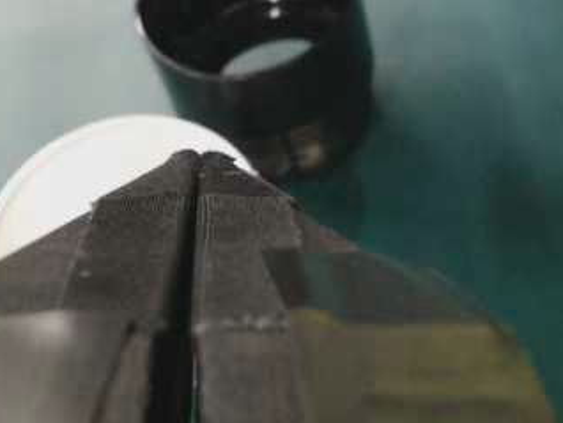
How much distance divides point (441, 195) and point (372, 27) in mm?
81

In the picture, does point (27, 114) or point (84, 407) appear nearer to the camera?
point (84, 407)

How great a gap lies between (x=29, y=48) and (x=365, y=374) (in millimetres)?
402

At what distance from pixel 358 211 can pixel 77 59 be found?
13.6 cm

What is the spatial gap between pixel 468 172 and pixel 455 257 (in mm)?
34

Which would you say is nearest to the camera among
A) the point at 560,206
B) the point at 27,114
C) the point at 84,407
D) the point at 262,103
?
the point at 84,407

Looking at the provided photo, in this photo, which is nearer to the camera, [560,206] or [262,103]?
[262,103]

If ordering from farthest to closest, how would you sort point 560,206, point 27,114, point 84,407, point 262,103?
point 27,114, point 560,206, point 262,103, point 84,407

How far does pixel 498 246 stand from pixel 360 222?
0.047 meters

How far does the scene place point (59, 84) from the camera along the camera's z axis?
1.415 ft

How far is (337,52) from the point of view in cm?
32.9

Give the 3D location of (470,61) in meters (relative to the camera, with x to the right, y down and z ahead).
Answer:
(0.069, -0.055, 0.406)

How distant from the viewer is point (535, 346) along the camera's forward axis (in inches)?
13.55

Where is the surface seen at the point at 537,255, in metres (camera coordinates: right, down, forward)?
(0.083, 0.014, 0.361)

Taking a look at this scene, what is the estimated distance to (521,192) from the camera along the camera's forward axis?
0.374 meters

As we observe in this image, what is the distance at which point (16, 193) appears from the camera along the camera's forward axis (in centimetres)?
32.3

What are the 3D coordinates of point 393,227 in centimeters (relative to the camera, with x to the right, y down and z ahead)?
(3.8, 0.5, 37.4)

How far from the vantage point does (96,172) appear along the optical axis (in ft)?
1.081

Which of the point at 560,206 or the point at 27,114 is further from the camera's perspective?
the point at 27,114

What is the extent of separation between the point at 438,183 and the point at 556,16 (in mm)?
85

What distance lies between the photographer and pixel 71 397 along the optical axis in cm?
6.2

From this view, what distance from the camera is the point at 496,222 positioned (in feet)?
1.211

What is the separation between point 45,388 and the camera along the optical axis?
0.206 feet
